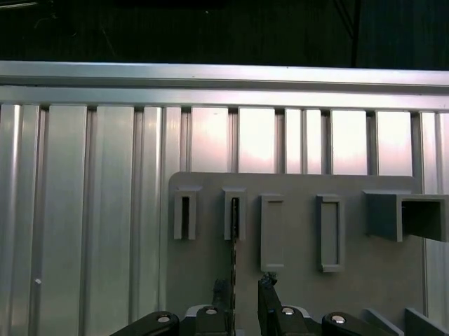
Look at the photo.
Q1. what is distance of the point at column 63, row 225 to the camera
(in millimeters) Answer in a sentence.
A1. In camera coordinates, the point at column 63, row 225 has a depth of 224 millimeters.

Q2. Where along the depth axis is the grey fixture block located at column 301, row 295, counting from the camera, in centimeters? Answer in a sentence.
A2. The range from the camera to the grey fixture block located at column 301, row 295 is 22.0 centimeters.

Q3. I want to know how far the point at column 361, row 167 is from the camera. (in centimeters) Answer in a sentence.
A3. The camera sees the point at column 361, row 167 at a depth of 23.5 centimeters.

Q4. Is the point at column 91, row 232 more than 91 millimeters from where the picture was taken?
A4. yes

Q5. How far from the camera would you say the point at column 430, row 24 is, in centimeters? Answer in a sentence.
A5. The estimated depth of the point at column 430, row 24 from the camera is 112.5 centimeters.

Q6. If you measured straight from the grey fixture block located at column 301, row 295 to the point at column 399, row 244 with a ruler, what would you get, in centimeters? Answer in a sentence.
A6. The distance of the grey fixture block located at column 301, row 295 from the point at column 399, row 244 is about 9.1 centimeters.

